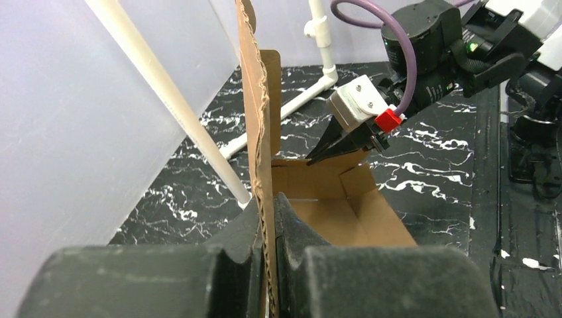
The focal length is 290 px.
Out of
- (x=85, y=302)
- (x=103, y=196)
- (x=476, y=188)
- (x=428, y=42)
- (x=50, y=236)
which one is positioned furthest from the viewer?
(x=103, y=196)

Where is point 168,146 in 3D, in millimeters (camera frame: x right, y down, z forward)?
(-300, -42, 797)

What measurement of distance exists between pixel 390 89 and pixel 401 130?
281 mm

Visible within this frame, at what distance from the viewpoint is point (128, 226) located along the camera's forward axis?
0.682 metres

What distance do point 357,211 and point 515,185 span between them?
9.88 inches

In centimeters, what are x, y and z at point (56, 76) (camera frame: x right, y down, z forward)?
(-43.1, -16.8, 55.5)

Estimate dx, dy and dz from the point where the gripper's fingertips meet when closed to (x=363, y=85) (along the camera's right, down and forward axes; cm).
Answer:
(8.8, -9.2, 13.1)

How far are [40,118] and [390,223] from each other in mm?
662

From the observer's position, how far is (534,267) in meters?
0.376

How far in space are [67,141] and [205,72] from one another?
0.438m

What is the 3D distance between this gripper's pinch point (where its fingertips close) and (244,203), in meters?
0.401

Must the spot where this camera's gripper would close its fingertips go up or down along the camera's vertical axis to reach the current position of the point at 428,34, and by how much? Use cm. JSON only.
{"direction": "up", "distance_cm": 14.2}

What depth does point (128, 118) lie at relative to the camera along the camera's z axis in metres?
0.693

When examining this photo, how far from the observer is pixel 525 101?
0.412 metres

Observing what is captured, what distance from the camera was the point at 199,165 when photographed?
2.411 feet

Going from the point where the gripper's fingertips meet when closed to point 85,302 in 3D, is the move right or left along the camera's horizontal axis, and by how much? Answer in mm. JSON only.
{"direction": "left", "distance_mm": 17}

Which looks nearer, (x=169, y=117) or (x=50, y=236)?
(x=50, y=236)

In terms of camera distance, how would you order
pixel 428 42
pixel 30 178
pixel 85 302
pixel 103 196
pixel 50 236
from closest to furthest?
pixel 85 302
pixel 428 42
pixel 30 178
pixel 50 236
pixel 103 196

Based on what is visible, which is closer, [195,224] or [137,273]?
[137,273]

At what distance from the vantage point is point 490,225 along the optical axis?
426 mm

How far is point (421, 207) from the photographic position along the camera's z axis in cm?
47.4

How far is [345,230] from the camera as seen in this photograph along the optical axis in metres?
0.449

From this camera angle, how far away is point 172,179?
733mm

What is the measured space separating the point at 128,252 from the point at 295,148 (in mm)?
630

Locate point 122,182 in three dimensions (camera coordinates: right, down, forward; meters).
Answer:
(-0.373, 0.050, 0.695)

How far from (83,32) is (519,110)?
86.4 cm
